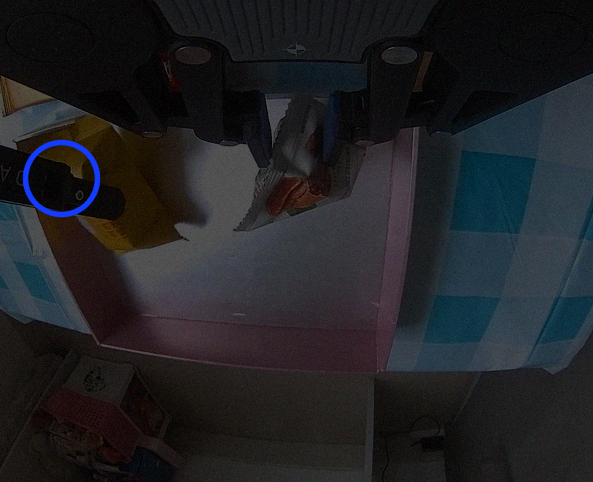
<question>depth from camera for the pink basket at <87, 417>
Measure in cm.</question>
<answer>76.6 cm.</answer>
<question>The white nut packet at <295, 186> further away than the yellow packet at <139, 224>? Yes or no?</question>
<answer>No.</answer>
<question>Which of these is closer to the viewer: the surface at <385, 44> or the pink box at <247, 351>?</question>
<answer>The surface at <385, 44>.</answer>
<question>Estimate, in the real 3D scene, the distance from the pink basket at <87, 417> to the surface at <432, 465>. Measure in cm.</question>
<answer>102.9 cm.</answer>
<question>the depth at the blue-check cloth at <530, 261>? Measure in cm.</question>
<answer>22.4 cm.</answer>
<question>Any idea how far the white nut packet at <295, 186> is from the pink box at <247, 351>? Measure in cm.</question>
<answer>17.3 cm.</answer>
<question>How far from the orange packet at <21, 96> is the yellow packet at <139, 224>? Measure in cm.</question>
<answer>15.5 cm.</answer>
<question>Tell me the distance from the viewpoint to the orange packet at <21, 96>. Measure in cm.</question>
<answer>19.7 cm.</answer>
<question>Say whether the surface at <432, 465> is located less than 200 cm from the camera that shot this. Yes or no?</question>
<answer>Yes.</answer>
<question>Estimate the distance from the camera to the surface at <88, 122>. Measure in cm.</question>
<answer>16.3 cm.</answer>
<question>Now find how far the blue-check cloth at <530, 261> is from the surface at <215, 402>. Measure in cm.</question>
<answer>101.7 cm.</answer>
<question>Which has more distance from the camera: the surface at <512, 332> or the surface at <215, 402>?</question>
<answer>The surface at <215, 402>.</answer>
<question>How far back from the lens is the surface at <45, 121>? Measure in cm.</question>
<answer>21.5 cm.</answer>
